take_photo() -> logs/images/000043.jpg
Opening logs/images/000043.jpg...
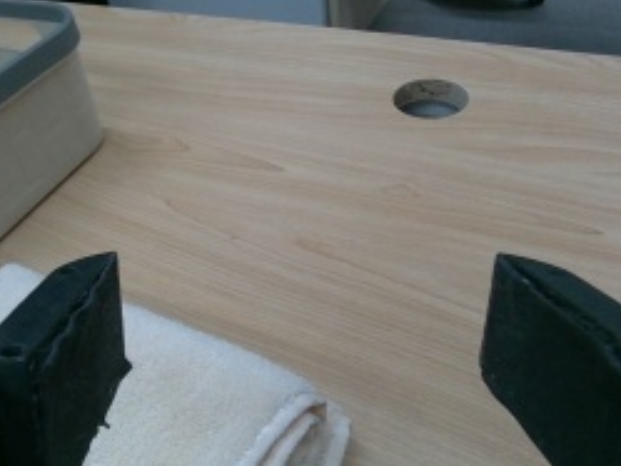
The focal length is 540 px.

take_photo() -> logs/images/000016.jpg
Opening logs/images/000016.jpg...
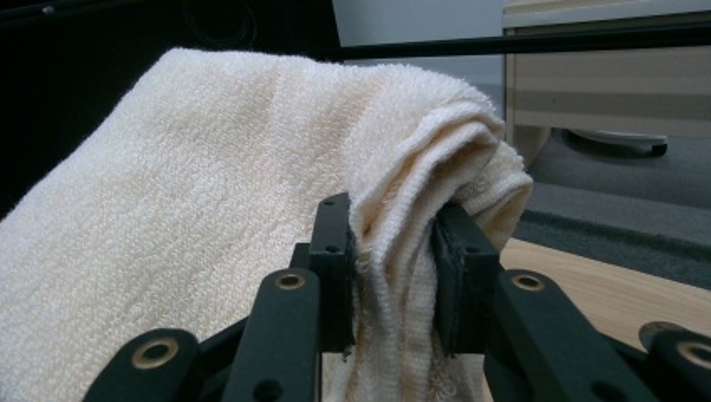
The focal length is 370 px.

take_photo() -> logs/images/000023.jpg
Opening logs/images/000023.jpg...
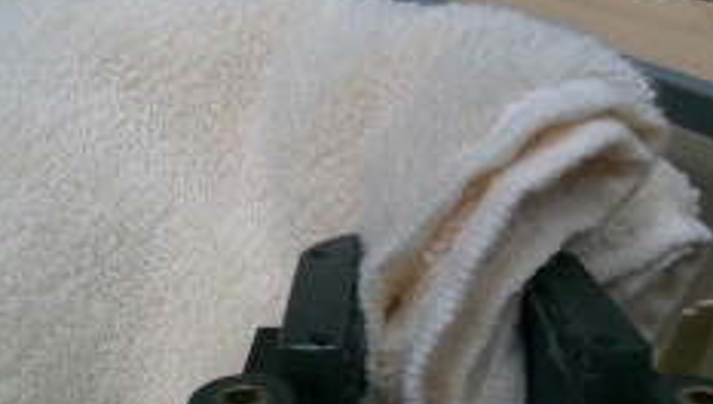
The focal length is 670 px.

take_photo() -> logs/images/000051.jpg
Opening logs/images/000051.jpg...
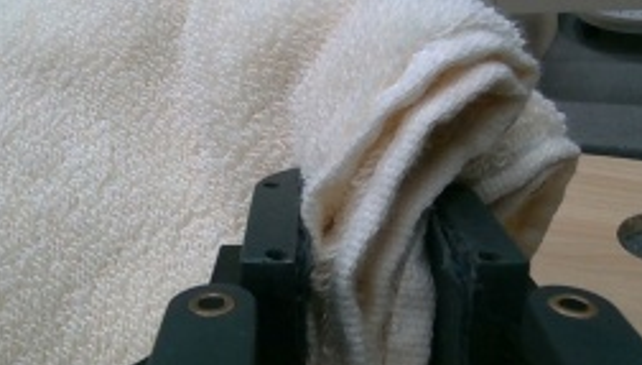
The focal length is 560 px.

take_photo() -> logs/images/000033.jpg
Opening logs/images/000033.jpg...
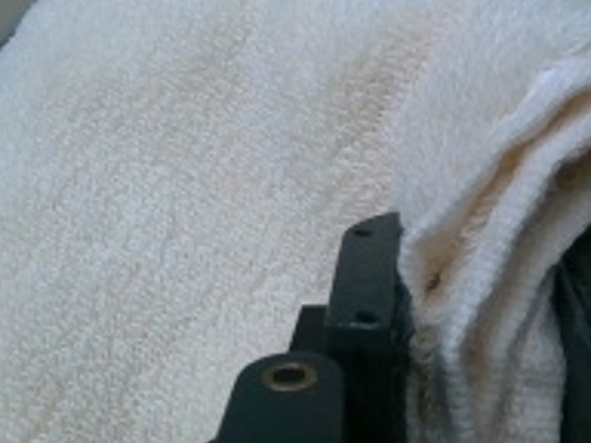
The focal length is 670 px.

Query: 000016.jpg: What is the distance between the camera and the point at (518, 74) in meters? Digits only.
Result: 1.257
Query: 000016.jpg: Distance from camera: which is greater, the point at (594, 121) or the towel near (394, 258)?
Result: point at (594, 121)
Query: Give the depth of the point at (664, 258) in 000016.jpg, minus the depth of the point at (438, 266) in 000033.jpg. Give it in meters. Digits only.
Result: 1.020
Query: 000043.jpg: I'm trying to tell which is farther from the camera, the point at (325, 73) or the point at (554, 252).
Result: point at (325, 73)
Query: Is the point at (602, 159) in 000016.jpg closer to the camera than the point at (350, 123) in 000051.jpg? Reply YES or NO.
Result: NO
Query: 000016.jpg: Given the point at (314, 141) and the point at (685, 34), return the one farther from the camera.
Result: point at (685, 34)
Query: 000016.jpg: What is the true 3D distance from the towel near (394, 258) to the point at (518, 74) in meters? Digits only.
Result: 1.379
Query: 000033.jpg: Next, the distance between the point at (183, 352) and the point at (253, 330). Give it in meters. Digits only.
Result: 0.010
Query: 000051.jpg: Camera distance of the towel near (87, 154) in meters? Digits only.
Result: 0.103
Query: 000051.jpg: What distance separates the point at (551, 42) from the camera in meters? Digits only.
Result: 1.857
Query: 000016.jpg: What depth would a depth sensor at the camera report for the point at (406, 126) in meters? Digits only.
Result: 0.083
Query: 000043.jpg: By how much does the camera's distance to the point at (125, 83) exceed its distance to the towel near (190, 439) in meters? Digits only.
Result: 0.268
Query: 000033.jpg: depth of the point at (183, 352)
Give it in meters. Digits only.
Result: 0.091
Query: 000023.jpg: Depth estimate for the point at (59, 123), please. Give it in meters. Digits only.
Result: 0.109
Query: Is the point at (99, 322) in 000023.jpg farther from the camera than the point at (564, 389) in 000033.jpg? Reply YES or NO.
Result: YES
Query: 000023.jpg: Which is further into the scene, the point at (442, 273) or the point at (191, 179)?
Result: point at (191, 179)
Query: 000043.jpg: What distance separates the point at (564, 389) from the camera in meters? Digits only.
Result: 0.079
